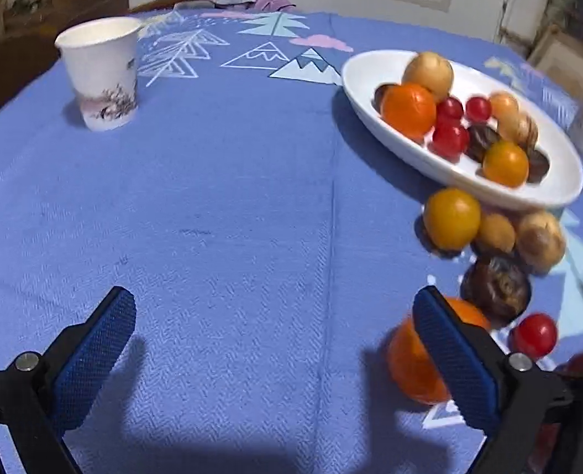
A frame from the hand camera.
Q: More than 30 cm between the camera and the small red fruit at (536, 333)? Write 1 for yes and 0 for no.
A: 0
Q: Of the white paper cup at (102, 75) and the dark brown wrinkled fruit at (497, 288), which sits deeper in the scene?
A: The white paper cup.
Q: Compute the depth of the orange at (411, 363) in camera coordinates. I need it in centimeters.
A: 12.5 cm.
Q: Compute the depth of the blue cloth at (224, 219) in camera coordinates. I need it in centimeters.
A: 20.1 cm.
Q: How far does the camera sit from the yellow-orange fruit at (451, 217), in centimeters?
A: 18.2 cm.
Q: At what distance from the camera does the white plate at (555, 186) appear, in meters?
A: 0.242 m.
